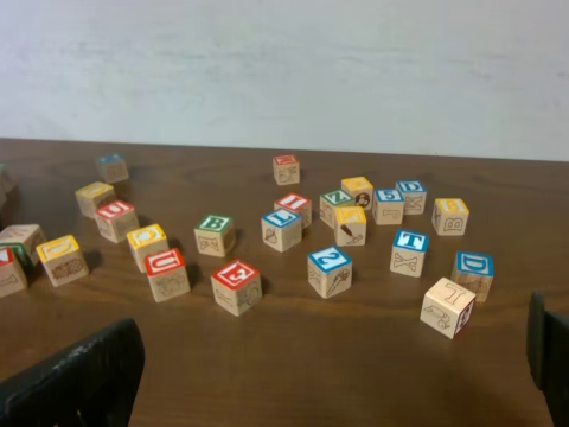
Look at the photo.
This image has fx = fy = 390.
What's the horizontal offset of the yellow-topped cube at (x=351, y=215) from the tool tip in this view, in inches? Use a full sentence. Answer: The sideways correction needed to align the end effector with the yellow-topped cube at (x=351, y=215) is 0.8 in right.
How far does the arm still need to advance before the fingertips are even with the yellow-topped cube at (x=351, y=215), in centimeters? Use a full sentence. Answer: The remaining forward travel before the fingers are even with the yellow-topped cube at (x=351, y=215) is 28.9 cm.
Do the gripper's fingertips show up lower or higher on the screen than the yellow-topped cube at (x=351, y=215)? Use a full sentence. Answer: In the picture, the gripper's fingertips appear lower than the yellow-topped cube at (x=351, y=215).
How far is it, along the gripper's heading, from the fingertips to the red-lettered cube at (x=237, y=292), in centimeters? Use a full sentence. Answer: The axial distance from the jaws to the red-lettered cube at (x=237, y=292) is 18.0 cm.
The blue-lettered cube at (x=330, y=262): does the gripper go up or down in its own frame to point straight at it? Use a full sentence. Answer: In the gripper's own frame, the vertical direction toward the blue-lettered cube at (x=330, y=262) is down.
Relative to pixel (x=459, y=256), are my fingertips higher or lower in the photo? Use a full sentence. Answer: In the photo, the fingertips appear lower than pixel (x=459, y=256).
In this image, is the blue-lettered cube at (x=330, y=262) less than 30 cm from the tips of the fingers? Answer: yes
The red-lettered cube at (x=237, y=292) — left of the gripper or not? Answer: yes
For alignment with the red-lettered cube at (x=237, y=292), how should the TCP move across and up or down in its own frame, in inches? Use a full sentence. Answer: The alignment correction needed for the red-lettered cube at (x=237, y=292) in the tool frame is 3.0 in left and 4.5 in down.
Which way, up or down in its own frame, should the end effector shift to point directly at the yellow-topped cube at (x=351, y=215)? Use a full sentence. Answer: In the gripper's frame, the vertical direction toward the yellow-topped cube at (x=351, y=215) is down.
